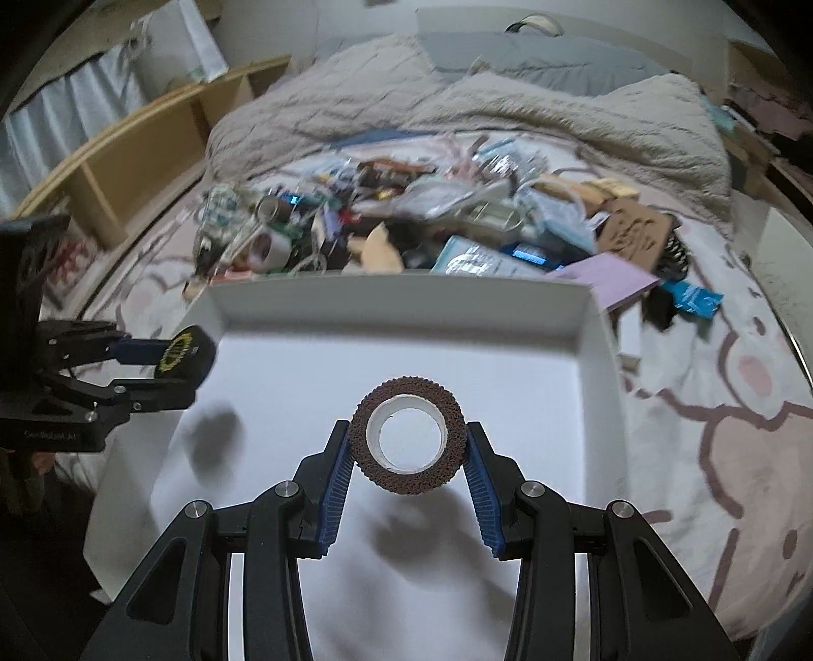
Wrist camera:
A gripper closing on the brown bandage roll needs an opening of about 41 mm.
The beige blanket at (320,109) lies at roughly 550 mm from the camera.
